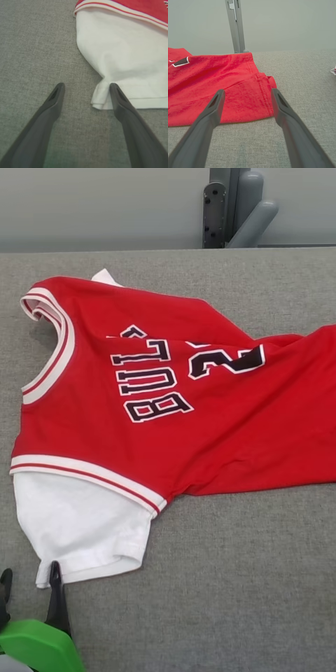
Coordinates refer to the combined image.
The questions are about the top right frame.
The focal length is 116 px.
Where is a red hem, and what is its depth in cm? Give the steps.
Location: (262, 92)
Endpoints: (257, 73), (271, 116)
Apparent span = sqrt((271 - 257)^2 + (116 - 73)^2) = 45 px
Real span: about 7.2 cm
Depth = focal length * real span / apparent span = 116 * 7.2 / 45 = 18.6 cm
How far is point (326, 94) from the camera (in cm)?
20.2
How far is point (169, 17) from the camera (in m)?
0.637
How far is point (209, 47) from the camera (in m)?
0.727
